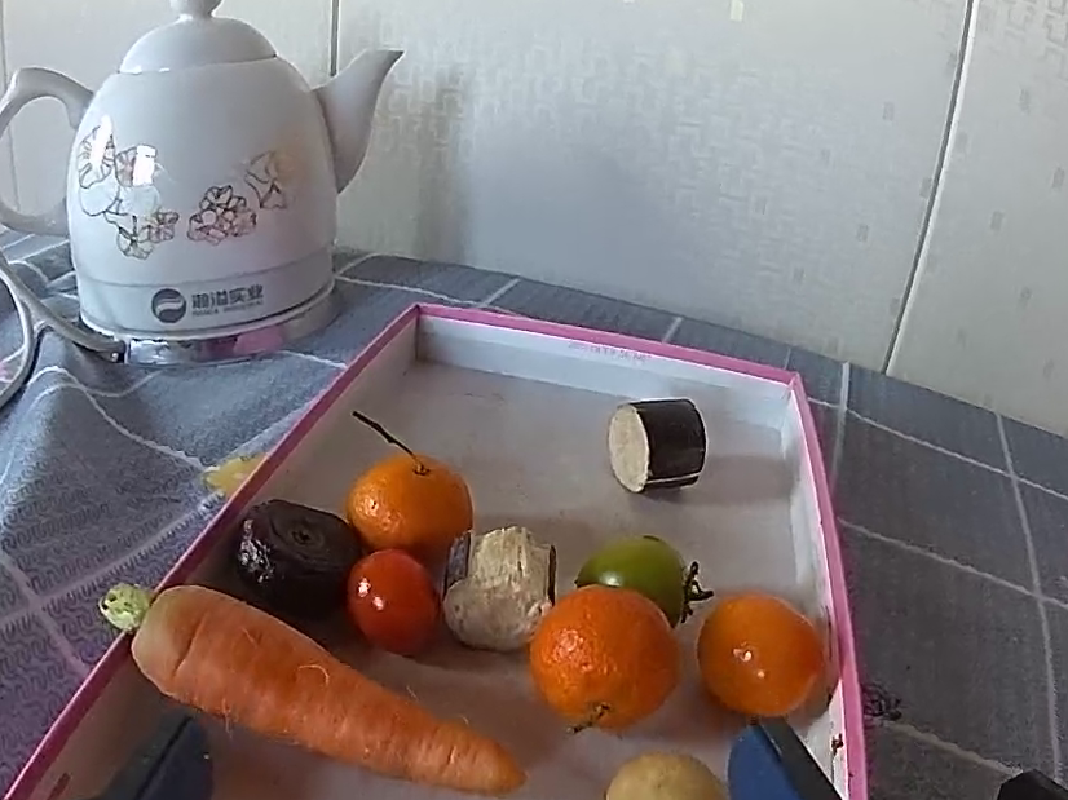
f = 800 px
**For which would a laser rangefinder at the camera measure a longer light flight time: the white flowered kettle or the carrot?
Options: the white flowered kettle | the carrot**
the white flowered kettle

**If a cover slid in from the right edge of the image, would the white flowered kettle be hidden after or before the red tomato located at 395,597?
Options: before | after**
after

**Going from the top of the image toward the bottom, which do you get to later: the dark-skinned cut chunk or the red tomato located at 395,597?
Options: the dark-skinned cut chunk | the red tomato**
the red tomato

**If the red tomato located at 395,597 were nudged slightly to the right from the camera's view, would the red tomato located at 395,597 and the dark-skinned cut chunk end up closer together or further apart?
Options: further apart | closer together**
closer together

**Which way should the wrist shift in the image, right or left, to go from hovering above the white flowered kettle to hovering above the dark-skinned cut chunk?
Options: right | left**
right

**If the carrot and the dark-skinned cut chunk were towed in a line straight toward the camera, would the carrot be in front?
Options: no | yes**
yes

